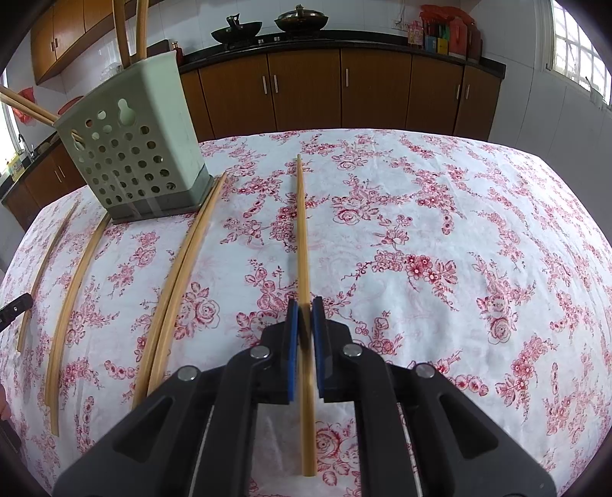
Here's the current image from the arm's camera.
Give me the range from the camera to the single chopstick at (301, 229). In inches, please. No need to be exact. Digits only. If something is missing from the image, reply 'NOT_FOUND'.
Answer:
7
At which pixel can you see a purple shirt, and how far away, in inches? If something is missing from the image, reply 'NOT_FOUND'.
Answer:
NOT_FOUND
